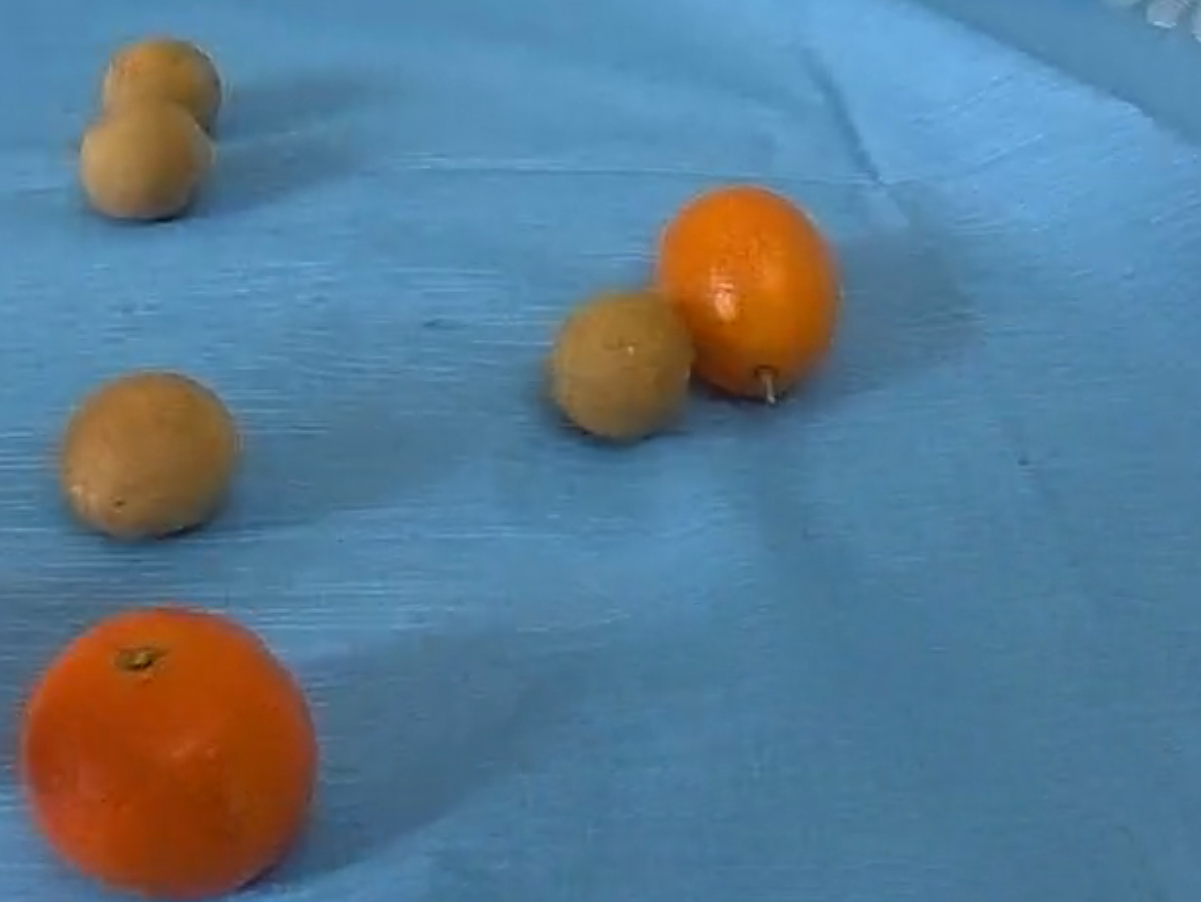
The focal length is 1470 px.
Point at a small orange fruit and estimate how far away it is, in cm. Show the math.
Location: (748, 276)
Endpoints: (712, 194), (797, 387)
Span in pixels = √((797 − 712)² + (387 − 194)²) = 211 px
Actual span ≈ 4.0 cm
Distance from the camera = focal length × actual span / span in pixels = 1470 × 4.0 / 211 = 27.9 cm
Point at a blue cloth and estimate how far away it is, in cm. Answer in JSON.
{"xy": [726, 744], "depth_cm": 20.8}
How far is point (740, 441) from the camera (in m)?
0.26
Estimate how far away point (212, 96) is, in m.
0.31
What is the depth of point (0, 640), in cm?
21.4
